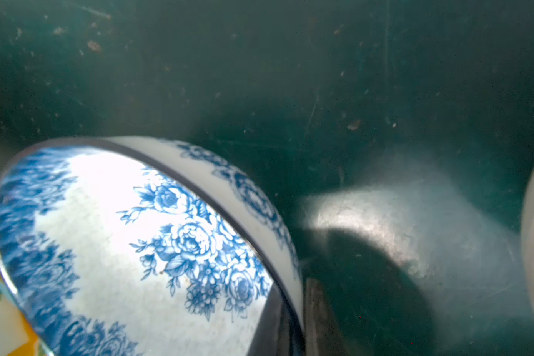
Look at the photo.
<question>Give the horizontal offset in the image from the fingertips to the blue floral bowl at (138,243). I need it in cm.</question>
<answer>left by 7.1</answer>
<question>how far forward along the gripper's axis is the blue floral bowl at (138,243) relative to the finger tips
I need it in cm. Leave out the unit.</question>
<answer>2.9</answer>
